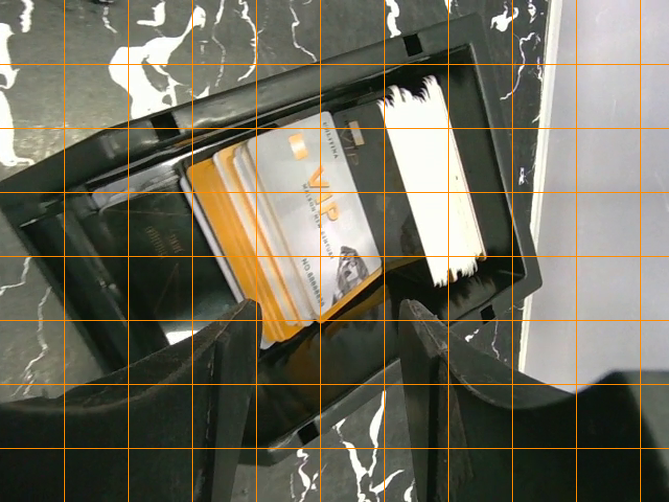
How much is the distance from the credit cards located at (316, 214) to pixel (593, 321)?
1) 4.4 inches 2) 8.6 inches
2) 8.6 inches
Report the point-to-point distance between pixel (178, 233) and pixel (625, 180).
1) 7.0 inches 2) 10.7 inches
2) 10.7 inches
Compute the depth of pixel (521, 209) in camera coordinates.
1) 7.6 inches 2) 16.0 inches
1) 7.6 inches
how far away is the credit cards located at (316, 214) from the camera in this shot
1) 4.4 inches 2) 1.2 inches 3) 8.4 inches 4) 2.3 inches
3) 8.4 inches
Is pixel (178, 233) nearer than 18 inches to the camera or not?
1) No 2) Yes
2) Yes
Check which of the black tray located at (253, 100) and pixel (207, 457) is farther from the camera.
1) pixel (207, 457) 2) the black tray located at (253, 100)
2) the black tray located at (253, 100)
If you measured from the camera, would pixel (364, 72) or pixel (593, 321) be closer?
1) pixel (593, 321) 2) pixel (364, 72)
2) pixel (364, 72)
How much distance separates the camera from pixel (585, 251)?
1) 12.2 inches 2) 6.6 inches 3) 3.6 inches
1) 12.2 inches
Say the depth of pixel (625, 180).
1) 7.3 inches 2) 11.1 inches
2) 11.1 inches
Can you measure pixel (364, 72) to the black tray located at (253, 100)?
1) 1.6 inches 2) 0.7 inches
1) 1.6 inches
